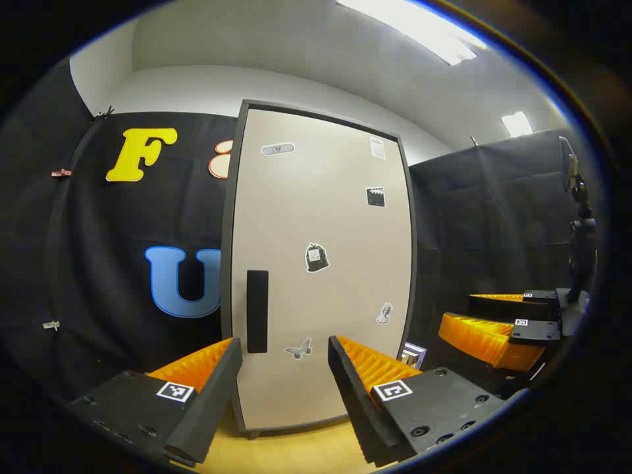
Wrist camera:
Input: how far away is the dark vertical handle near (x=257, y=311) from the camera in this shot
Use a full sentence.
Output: The distance from the camera to the dark vertical handle near (x=257, y=311) is 29.9 cm.
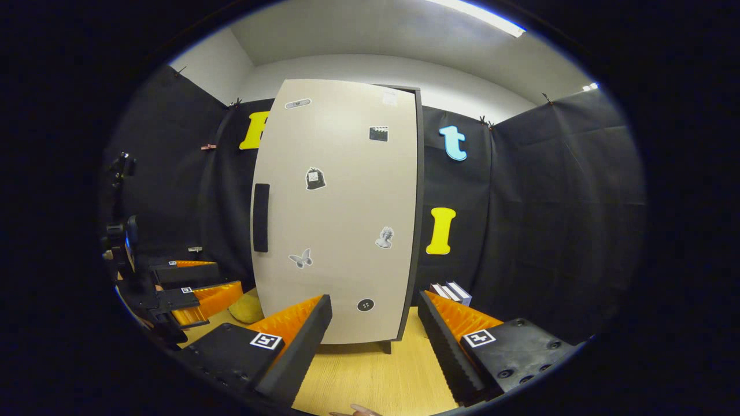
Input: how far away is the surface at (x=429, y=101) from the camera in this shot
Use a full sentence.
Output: The distance from the camera to the surface at (x=429, y=101) is 81.9 cm.
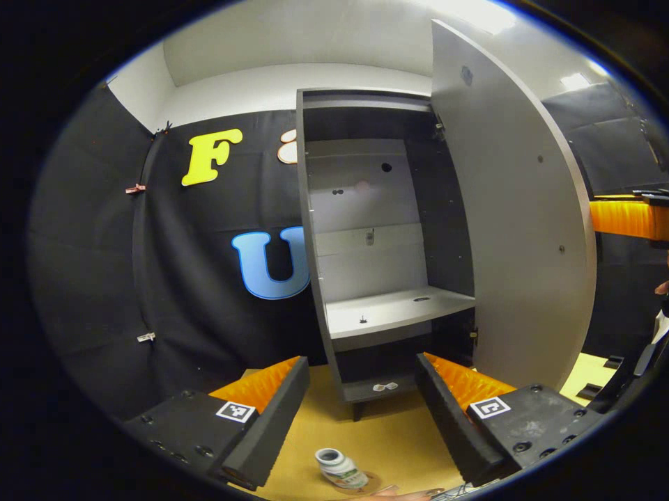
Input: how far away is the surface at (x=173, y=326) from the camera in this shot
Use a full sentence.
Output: The distance from the camera to the surface at (x=173, y=326) is 76.0 cm.
